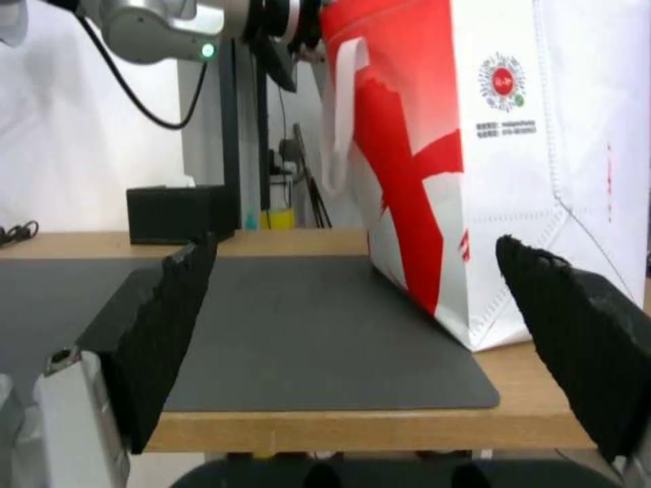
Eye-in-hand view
<question>Depth reading at the spot at x=222, y=254?
A: 25.5 inches B: 39.3 inches</question>
<answer>A</answer>
<question>Which sits in front relative to the camera, the spot at x=614, y=306 or the spot at x=30, y=132?
A: the spot at x=30, y=132 B: the spot at x=614, y=306</question>
<answer>B</answer>
<question>How much farther from the viewer is the spot at x=188, y=396 than the spot at x=143, y=401?
A: 4.0 inches B: 7.3 inches C: 13.1 inches</question>
<answer>B</answer>
<question>Checking: how far is the spot at x=347, y=125 from my camera right now?
A: 26.0 inches B: 14.1 inches C: 47.9 inches D: 7.7 inches</question>
<answer>B</answer>
